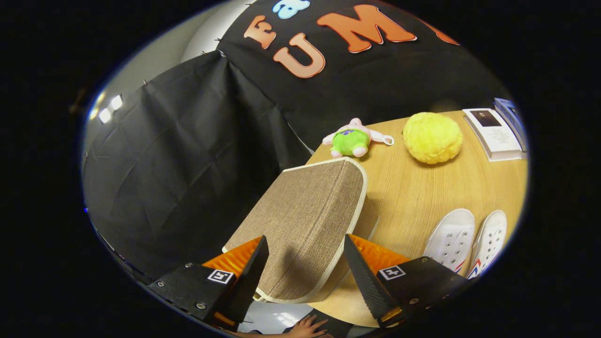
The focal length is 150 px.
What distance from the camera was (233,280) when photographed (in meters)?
0.06

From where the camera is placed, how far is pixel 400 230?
0.827 feet

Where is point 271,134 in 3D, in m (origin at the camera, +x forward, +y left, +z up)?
(1.068, 0.247, 0.345)

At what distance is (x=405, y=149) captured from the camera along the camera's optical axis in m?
0.41

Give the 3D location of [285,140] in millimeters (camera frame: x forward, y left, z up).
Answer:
(1100, 146, 297)

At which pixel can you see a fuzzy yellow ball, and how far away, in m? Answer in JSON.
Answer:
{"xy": [431, 138], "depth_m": 0.251}

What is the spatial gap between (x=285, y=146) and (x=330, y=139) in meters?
0.59

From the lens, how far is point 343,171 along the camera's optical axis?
20.8 cm

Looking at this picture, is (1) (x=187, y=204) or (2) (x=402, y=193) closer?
(2) (x=402, y=193)

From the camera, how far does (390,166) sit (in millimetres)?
409

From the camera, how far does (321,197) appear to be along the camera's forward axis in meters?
0.20

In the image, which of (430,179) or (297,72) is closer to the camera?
(430,179)

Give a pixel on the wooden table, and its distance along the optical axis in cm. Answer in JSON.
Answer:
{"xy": [422, 188], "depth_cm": 28.7}

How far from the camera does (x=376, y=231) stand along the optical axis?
0.950 feet

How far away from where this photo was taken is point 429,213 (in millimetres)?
231

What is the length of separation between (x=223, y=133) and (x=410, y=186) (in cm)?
101.1

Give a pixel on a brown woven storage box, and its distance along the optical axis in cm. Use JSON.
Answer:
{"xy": [305, 211], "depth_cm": 19.5}

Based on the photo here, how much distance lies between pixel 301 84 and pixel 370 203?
888 mm

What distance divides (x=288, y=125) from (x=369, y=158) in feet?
2.61
